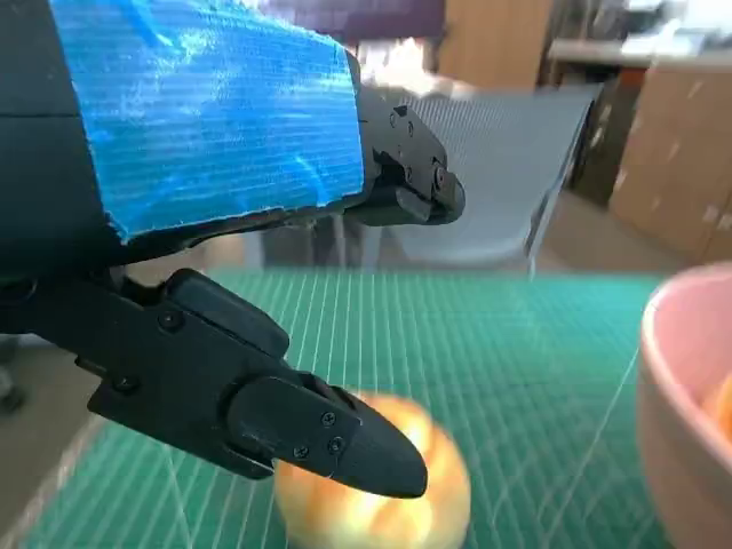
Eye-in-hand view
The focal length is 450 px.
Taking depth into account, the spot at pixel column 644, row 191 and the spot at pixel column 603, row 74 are 29.2 inches apart.
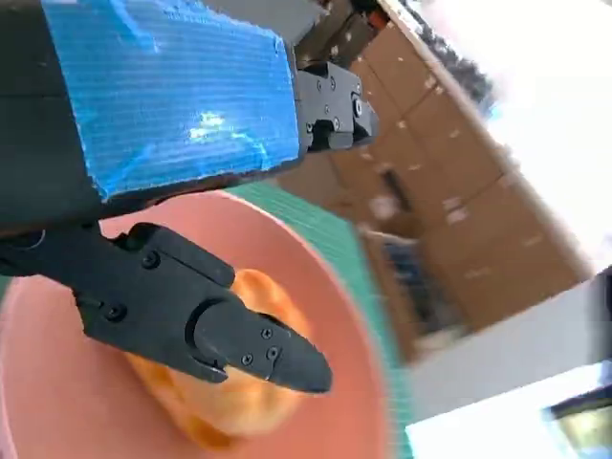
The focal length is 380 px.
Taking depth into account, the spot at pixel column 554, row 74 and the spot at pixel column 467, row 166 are 27.4 inches apart.
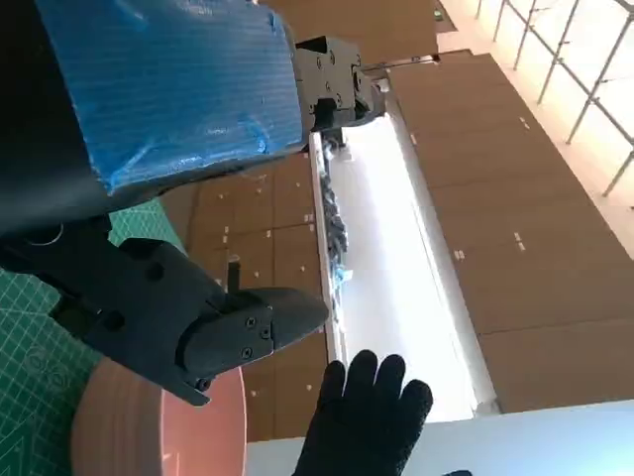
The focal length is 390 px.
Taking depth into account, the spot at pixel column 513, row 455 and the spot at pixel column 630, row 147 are 104.7 inches apart.
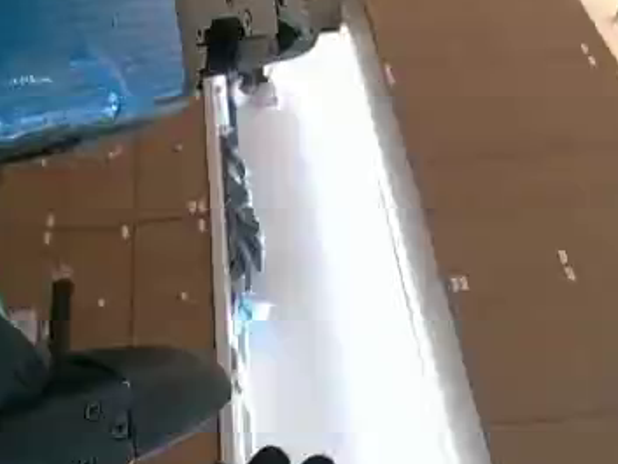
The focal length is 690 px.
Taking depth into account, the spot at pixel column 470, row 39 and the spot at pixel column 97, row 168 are 63.2 inches apart.
